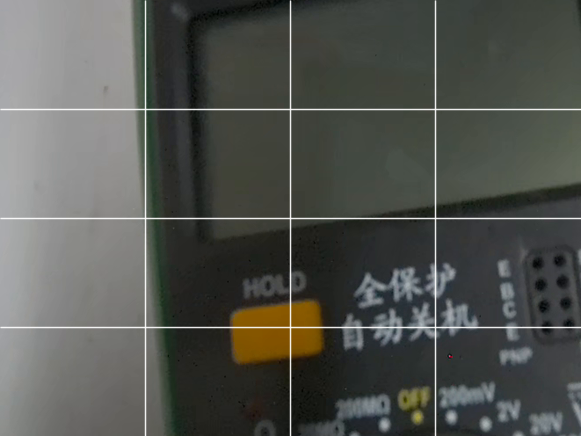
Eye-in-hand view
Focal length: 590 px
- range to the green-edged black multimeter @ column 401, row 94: 8.8 cm.
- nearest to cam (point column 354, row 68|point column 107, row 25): Point column 354, row 68.
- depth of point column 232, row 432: 8.9 cm.
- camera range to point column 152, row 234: 10.1 cm.
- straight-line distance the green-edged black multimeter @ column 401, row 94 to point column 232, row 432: 5.2 cm.
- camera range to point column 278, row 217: 9.3 cm.
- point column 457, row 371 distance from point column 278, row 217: 3.4 cm.
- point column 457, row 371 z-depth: 7.8 cm.
